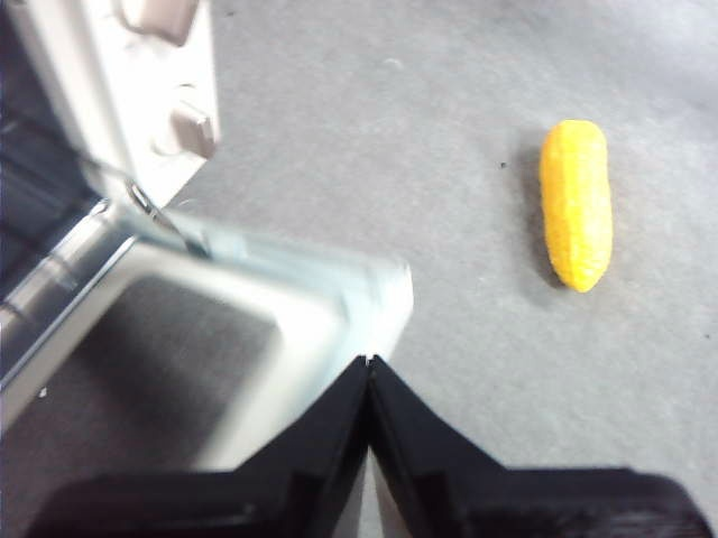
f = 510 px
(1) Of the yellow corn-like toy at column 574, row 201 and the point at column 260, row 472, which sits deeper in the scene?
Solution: The yellow corn-like toy at column 574, row 201.
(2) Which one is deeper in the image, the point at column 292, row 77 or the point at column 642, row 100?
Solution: The point at column 642, row 100.
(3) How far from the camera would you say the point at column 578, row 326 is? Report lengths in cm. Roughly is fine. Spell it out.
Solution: Thirty-four centimetres.
